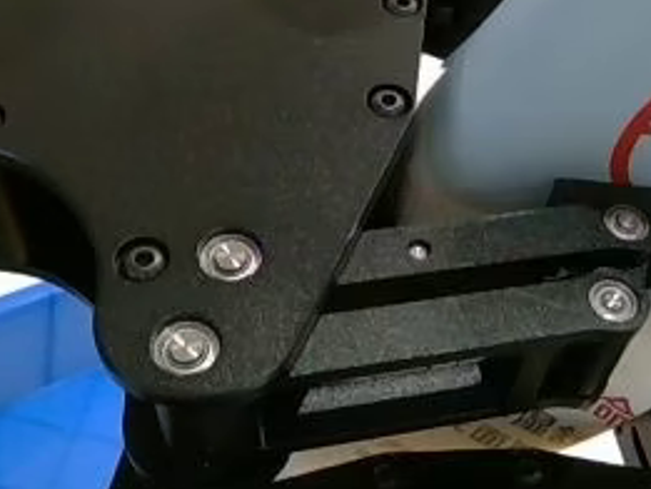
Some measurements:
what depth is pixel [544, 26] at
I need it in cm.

10.3 cm

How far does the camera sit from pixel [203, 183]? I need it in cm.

11.8 cm

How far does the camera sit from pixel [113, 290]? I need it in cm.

11.0 cm

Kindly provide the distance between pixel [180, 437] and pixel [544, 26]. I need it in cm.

5.9 cm

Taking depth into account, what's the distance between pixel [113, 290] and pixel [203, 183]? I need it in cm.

1.7 cm

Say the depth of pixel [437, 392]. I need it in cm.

10.8 cm

